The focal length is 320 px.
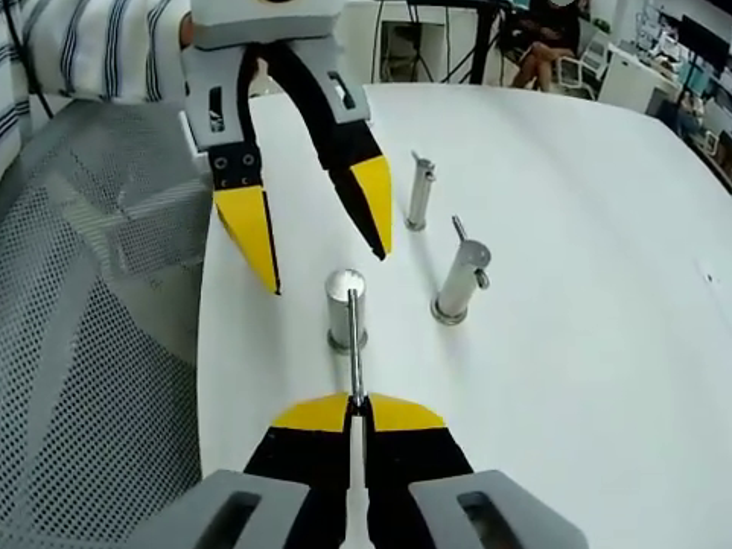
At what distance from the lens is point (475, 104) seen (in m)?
0.433

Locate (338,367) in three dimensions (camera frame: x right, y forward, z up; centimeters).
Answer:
(-1.7, 19.8, -5.9)

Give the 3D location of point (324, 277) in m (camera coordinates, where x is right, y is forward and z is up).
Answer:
(-0.030, 0.237, -0.002)

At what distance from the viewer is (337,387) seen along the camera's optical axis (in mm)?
190

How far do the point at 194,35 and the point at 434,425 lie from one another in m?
0.187

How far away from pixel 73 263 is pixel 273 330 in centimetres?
16.1

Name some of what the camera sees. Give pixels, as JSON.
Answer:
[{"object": "thin cotter pin", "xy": [355, 339]}, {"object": "striped sleeve", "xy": [95, 26]}]

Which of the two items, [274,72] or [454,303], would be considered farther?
[454,303]

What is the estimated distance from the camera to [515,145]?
36.6 centimetres

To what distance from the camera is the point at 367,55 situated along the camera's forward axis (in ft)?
5.338

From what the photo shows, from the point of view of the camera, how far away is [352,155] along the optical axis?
0.479 ft

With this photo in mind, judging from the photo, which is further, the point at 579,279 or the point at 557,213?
the point at 557,213

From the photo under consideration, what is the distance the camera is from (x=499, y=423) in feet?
0.580

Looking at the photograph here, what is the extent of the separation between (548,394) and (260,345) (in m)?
0.199

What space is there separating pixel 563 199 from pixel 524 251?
0.114 metres

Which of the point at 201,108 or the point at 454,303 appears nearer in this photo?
the point at 201,108

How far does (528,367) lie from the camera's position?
0.653ft

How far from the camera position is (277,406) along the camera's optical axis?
180 mm
